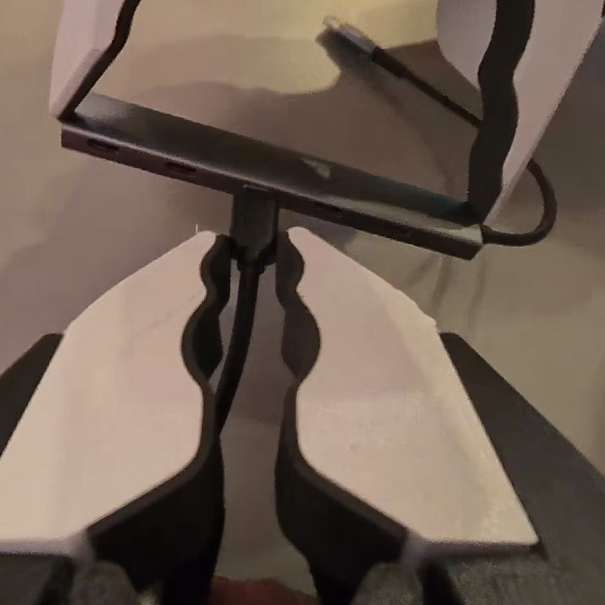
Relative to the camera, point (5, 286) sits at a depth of 18.3 centimetres.
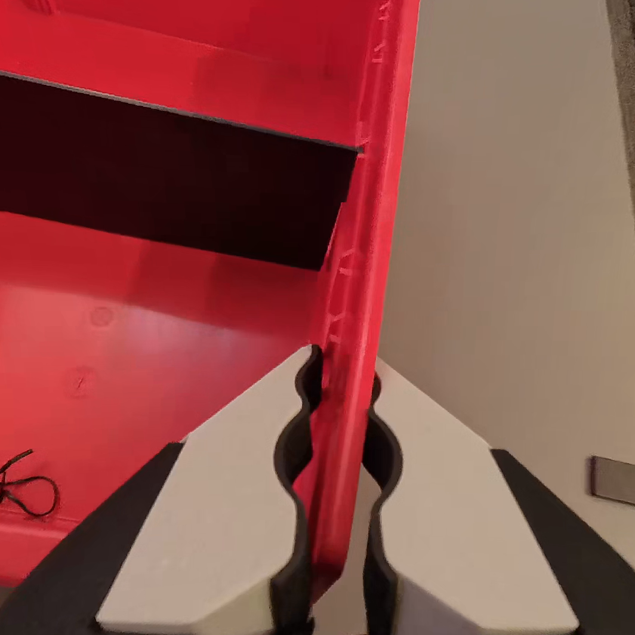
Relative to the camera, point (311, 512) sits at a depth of 10.8 centimetres.
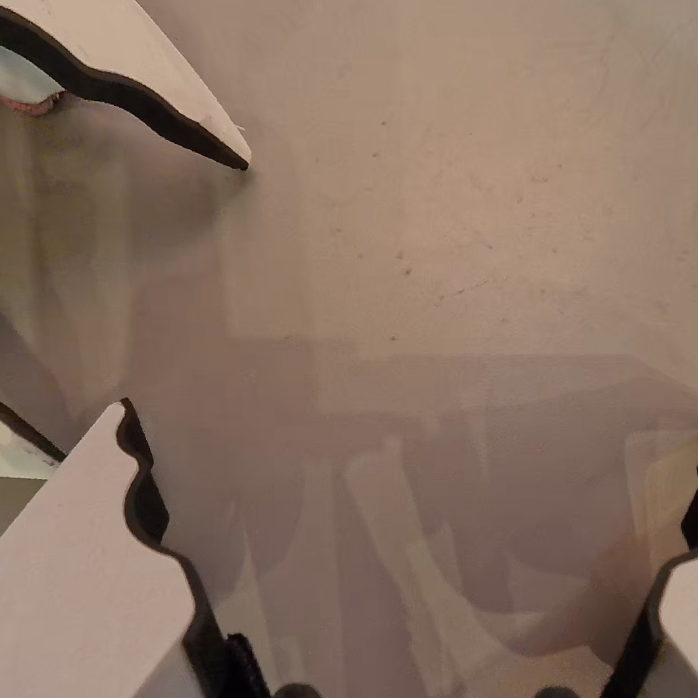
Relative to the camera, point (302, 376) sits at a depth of 14.6 centimetres.
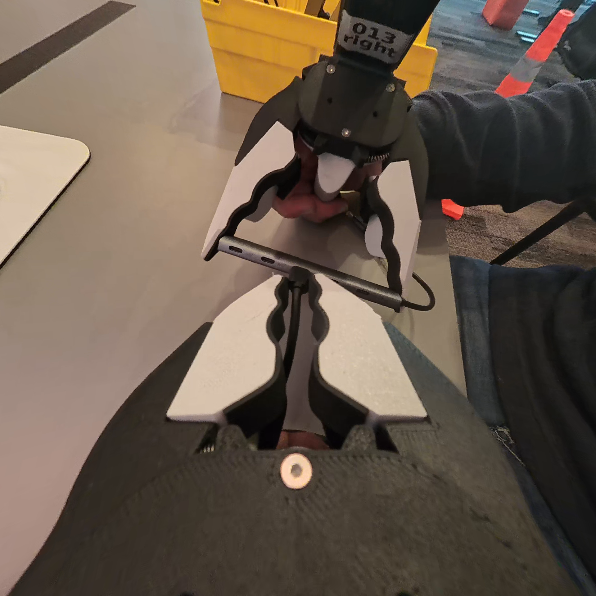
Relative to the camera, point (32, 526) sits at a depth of 14.5 centimetres.
